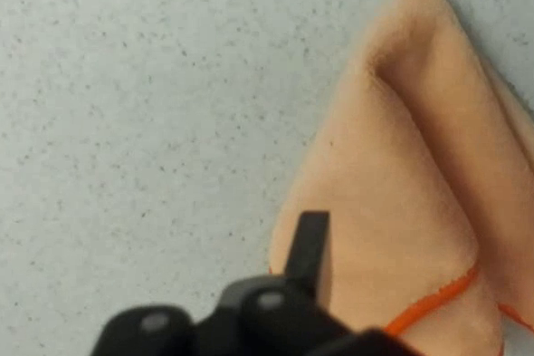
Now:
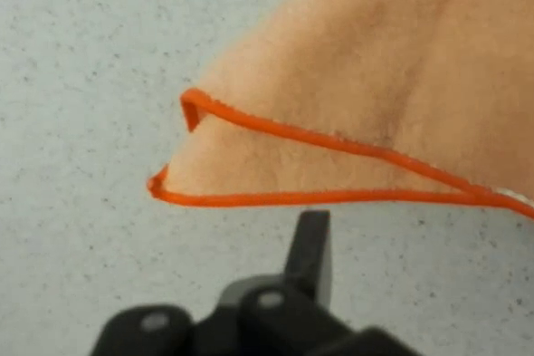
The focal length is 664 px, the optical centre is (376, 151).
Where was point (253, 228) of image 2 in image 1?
[173, 286]
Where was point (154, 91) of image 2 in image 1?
[85, 173]
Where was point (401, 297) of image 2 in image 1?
hidden
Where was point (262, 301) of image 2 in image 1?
on the gripper
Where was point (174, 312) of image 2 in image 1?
on the gripper
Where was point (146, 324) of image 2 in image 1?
on the gripper
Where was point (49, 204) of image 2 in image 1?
out of view
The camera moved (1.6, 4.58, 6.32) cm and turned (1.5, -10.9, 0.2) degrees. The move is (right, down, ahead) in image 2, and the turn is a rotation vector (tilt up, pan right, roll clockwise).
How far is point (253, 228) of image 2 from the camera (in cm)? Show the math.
Match in image 1: (173, 286)
Lens distortion: small
Corrected for the turn = (173, 286) rotated by (-1.5, 10.9, -0.2) degrees = (305, 299)
Shift in y = 299 - 228 = 71 px
Pixels from centre = 299 - 151 = 148 px
Depth = (focal length * move down - pixels from centre * move ahead) / shift = (664 * 4.58 - 148 * 6.32) / 71 = (3041.12 - 935.36) / 71 = 2105.76 / 71 = 29.7 cm
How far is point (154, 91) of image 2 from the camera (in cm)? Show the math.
Match in image 1: (85, 173)
Lens distortion: small
Corrected for the turn = (85, 173) rotated by (-1.5, 10.9, -0.2) degrees = (225, 189)
Shift in y = 189 - 91 = 98 px
Pixels from centre = 189 - 151 = 38 px
Depth = (focal length * move down - pixels from centre * move ahead) / shift = (664 * 4.58 - 38 * 6.32) / 98 = (3041.12 - 240.16) / 98 = 2800.96 / 98 = 28.6 cm
